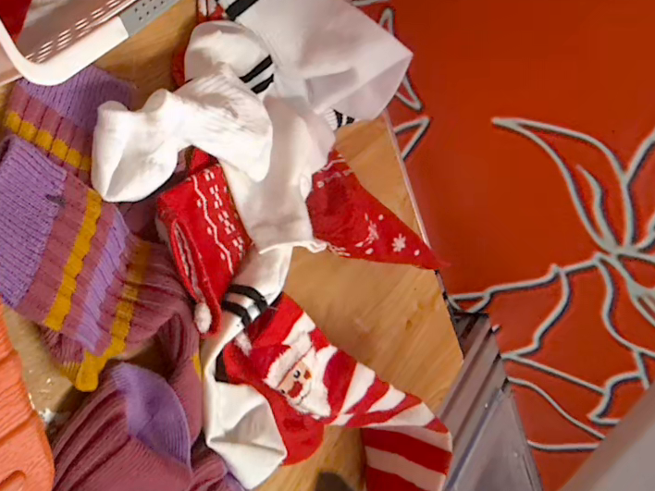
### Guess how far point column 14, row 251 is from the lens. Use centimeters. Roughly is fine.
27 cm.

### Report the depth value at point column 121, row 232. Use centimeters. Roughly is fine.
34 cm from the camera.

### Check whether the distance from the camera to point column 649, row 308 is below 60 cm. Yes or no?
no

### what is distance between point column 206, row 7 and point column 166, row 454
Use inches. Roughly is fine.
Close to 11 in.

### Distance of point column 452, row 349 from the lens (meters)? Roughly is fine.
0.73 m from the camera.

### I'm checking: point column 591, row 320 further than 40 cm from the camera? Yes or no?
yes

